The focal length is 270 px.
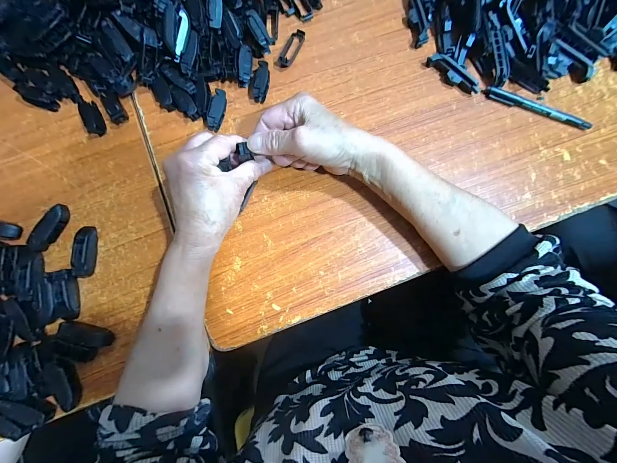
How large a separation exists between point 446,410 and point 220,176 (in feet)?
0.922

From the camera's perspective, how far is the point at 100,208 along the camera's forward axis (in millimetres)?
325

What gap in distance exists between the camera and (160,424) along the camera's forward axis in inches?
9.43

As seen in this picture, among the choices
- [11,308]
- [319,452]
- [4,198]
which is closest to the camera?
[319,452]

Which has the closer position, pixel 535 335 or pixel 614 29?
pixel 535 335

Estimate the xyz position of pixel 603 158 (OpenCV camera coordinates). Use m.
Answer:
(0.375, -0.092, 0.343)

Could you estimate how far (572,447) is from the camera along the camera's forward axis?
163mm

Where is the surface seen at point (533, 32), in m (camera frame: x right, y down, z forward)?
(0.285, -0.252, 0.341)

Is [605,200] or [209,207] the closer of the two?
[209,207]

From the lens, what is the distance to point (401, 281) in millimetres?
317

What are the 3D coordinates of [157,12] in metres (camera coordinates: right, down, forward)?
(-0.174, -0.252, 0.311)

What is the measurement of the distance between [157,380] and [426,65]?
475mm

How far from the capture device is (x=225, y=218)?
0.889ft

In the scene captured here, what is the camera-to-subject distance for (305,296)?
31.1 centimetres

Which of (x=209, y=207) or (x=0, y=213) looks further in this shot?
(x=0, y=213)

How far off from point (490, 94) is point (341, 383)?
0.404m

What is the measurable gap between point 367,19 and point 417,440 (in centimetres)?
47.5

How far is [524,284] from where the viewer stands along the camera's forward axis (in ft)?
0.813

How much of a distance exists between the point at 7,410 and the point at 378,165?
0.460m

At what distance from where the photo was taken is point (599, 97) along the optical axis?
357 mm

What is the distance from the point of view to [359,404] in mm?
253

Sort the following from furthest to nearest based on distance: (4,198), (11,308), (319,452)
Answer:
(4,198), (11,308), (319,452)

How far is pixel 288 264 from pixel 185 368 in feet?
0.473
